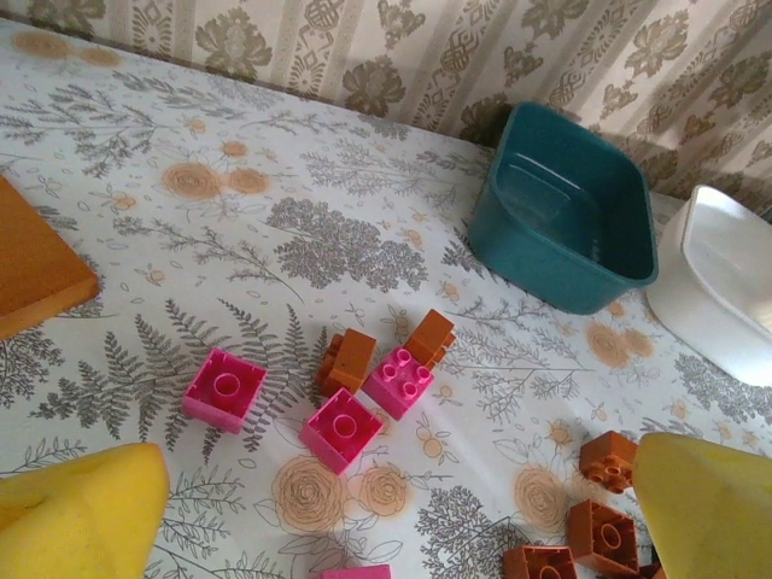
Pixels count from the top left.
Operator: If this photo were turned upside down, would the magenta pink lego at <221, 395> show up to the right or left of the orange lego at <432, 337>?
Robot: right
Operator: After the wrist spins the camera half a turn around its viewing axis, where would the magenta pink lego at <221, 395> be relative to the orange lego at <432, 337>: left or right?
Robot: right
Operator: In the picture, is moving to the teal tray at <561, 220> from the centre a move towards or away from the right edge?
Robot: towards
